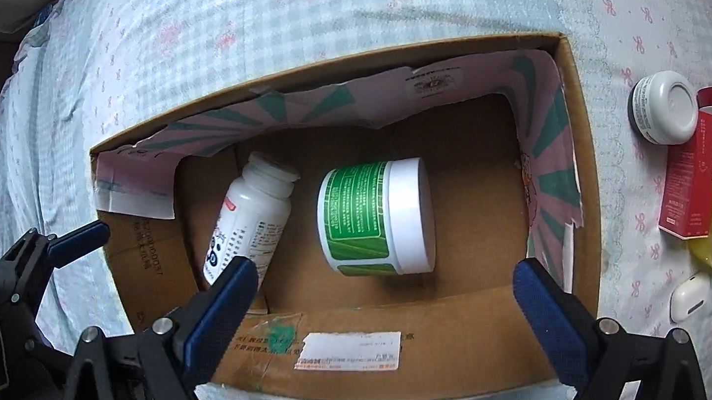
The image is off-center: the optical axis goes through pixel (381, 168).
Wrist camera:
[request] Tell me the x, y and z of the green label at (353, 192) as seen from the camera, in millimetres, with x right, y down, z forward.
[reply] (-15, 9, 156)
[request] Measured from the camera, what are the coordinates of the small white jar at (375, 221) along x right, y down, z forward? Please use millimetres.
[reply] (-4, 23, 151)
